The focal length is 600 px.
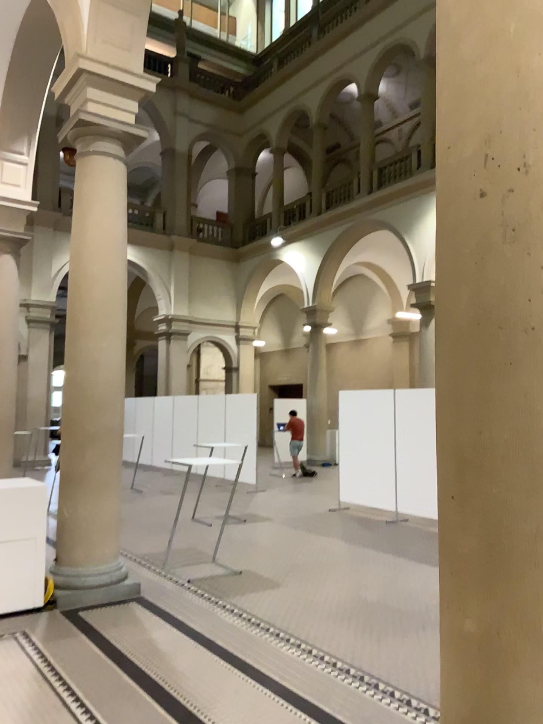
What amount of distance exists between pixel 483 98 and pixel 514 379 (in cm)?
90

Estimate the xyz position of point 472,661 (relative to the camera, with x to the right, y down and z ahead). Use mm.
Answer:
(610, 930, 1828)

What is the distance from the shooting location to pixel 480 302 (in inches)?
74.6

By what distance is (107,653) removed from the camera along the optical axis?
3.86 m

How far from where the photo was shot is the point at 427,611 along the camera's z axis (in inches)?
184

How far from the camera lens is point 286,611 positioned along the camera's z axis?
465cm

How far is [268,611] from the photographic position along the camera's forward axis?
4660mm

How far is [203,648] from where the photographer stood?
3982mm

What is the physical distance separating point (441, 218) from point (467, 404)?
637 mm

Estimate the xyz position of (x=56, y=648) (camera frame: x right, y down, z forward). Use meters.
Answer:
(-1.39, 1.91, 3.93)

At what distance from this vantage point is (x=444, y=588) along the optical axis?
6.34 ft

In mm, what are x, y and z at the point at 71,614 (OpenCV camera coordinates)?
(-1502, 1953, 4551)

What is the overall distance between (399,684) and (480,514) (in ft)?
7.21

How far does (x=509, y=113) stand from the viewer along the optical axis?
187 centimetres

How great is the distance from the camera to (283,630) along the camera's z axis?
4273 mm
